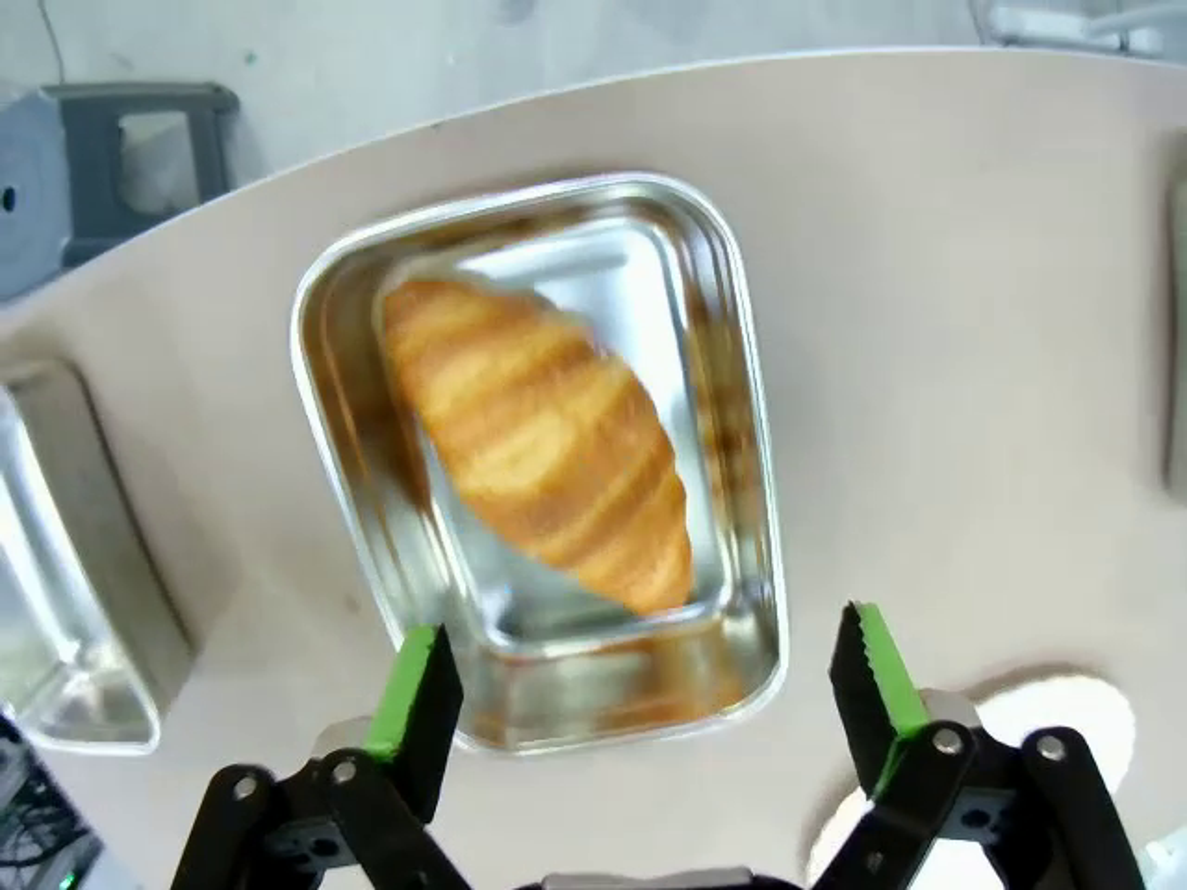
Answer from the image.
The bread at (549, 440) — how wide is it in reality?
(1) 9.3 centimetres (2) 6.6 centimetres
(2) 6.6 centimetres
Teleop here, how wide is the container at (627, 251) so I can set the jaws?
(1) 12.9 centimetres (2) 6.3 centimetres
(1) 12.9 centimetres
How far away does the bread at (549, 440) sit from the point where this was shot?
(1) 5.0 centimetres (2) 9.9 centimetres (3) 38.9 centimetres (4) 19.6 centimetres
(4) 19.6 centimetres
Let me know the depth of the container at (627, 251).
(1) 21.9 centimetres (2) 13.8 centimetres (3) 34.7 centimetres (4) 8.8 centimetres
(1) 21.9 centimetres
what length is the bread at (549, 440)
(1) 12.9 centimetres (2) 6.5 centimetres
(1) 12.9 centimetres
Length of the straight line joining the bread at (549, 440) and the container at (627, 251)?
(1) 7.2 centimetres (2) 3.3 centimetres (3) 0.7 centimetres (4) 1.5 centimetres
(1) 7.2 centimetres
